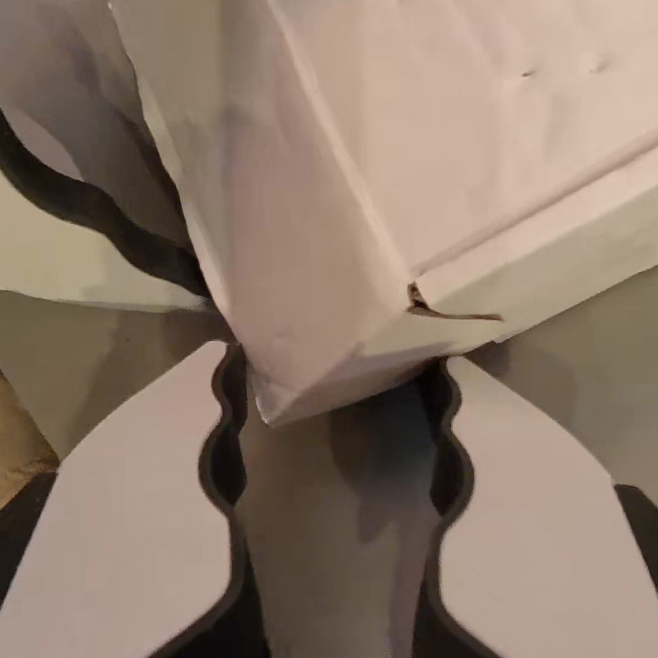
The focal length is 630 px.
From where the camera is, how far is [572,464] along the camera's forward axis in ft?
0.30

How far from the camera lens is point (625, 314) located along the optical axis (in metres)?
0.14

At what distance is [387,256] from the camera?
10.2 cm

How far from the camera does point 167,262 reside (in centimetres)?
15.0

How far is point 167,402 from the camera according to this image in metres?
0.11

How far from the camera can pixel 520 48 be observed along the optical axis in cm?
10.0

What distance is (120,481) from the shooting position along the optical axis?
0.288 feet
